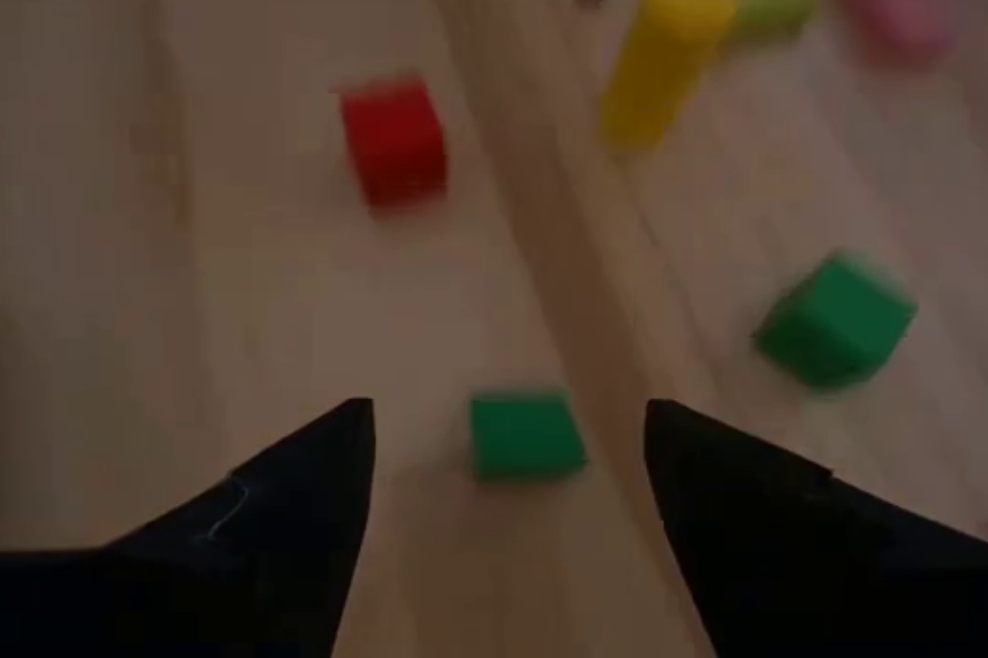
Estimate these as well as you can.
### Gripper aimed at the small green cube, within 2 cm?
No.

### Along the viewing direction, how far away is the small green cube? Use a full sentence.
Seen from the camera, the small green cube lies at a depth of 17.3 cm.

